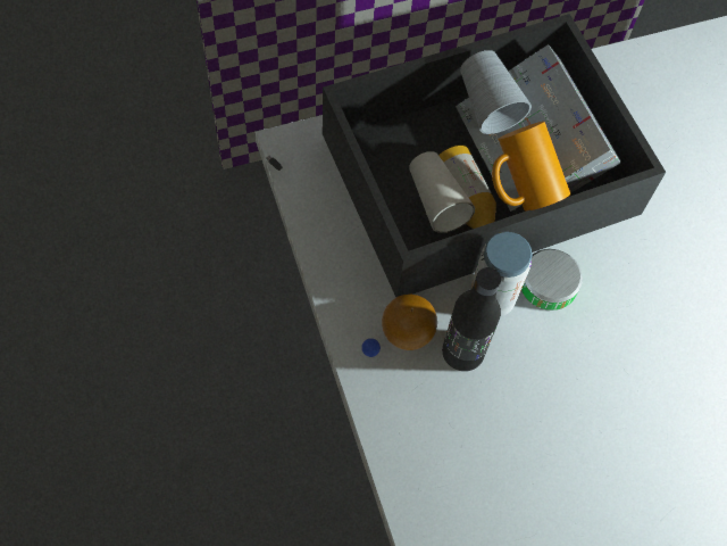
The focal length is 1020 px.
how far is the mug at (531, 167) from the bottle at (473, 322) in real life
0.24 metres
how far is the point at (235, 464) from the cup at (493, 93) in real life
0.95 metres
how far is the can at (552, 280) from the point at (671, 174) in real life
0.29 metres
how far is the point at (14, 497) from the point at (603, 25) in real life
1.59 metres
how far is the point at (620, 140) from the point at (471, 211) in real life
0.25 metres
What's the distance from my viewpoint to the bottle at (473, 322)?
1.28 metres
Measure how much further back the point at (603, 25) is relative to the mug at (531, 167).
0.91 metres
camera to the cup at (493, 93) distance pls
1.43 metres
